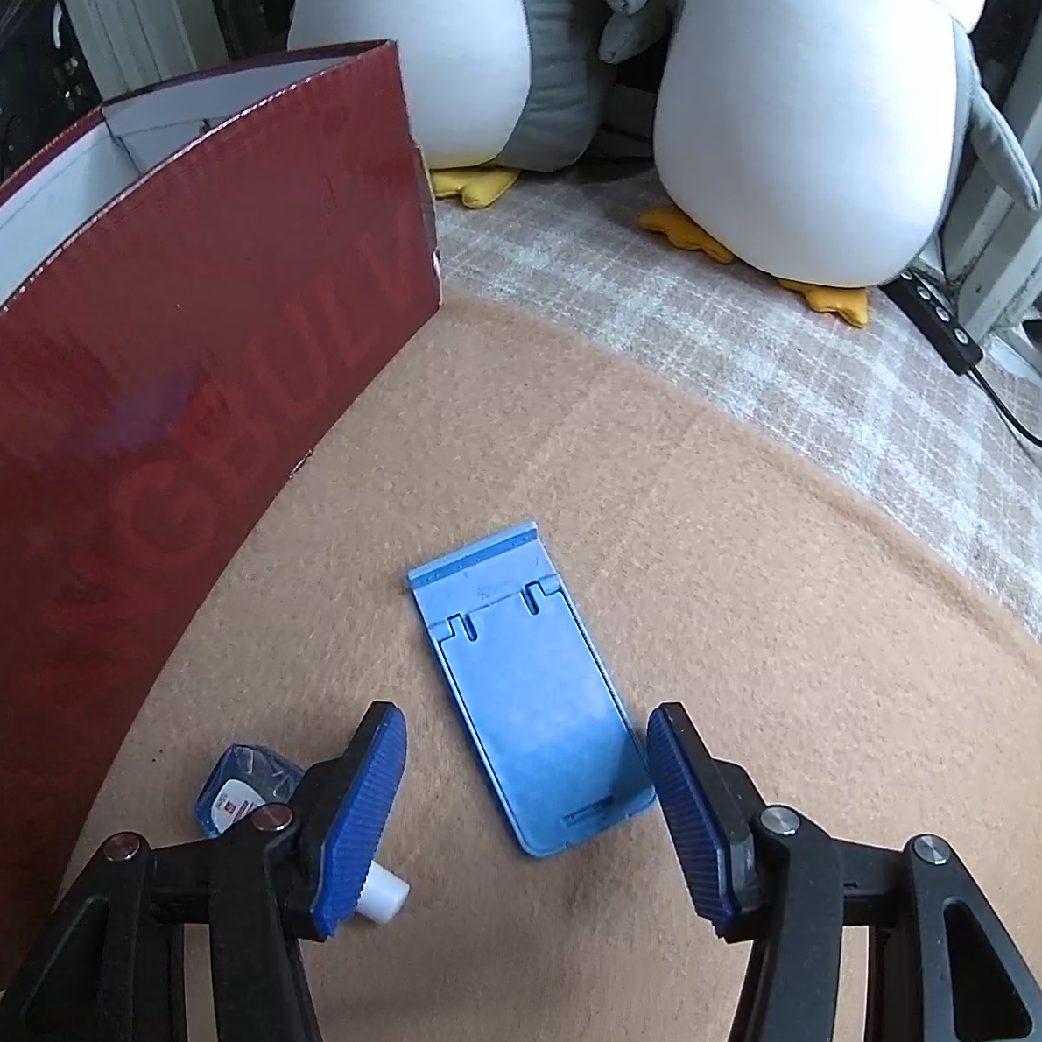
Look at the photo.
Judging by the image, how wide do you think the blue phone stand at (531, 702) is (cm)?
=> approximately 3.6 centimeters
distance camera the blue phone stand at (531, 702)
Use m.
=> approximately 0.127 meters
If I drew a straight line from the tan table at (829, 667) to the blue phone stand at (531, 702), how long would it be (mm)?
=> approximately 84 millimeters
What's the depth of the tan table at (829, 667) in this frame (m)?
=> approximately 0.132 meters
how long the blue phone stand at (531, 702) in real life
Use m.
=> approximately 0.078 meters
